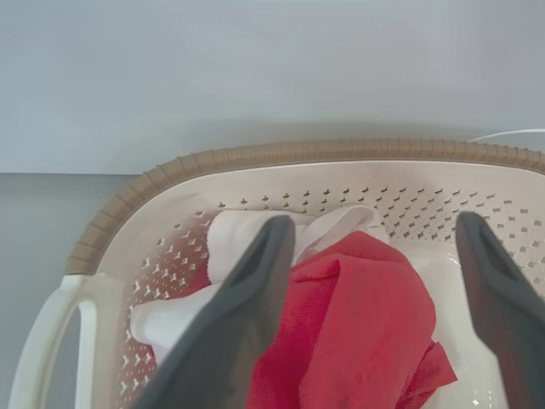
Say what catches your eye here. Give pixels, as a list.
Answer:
- red cloth (350, 337)

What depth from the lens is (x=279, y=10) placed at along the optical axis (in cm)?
17.1

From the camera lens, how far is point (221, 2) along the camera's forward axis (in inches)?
6.67

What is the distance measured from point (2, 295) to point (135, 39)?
24.2 cm

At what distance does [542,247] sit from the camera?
0.726ft

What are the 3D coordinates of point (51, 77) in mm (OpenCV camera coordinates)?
(-107, -63, 232)

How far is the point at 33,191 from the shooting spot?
367mm

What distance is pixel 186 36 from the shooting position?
0.193 m

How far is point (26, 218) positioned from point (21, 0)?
22.4 centimetres

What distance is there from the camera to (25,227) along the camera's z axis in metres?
0.361

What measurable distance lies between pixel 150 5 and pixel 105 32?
0.096ft

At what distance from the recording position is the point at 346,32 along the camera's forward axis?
18.3cm

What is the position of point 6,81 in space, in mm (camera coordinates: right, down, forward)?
(-130, -62, 236)

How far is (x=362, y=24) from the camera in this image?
177 millimetres

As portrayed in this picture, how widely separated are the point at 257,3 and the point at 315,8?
23mm
